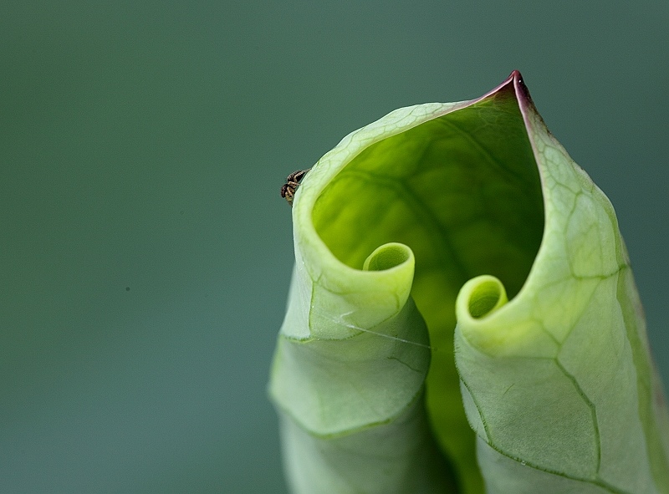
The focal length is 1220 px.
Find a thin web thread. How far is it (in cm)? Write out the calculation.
Location: (376, 333)
Endpoints: (326, 317), (436, 350)
Span in the image = √((436 − 326)² + (350 − 317)²) = 115 px
Physical span ≈ 2.0 cm
Depth = focal length × physical span / span in the image = 1220 × 2.0 / 115 = 21.2 cm
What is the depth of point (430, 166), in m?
0.247
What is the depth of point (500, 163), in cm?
24.5
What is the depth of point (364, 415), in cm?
23.6
